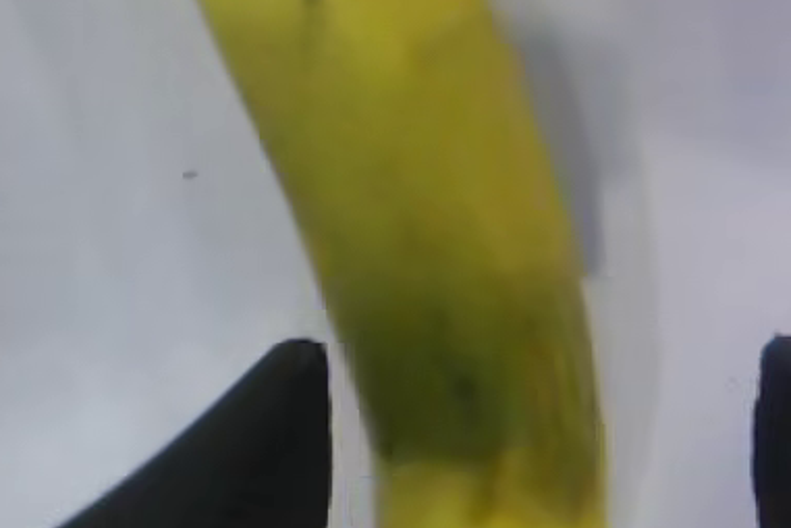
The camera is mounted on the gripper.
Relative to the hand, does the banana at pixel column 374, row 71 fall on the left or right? Left.
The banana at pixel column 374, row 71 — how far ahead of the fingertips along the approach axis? 0.3 inches.
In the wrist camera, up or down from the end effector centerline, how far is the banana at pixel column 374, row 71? 1.5 inches up.
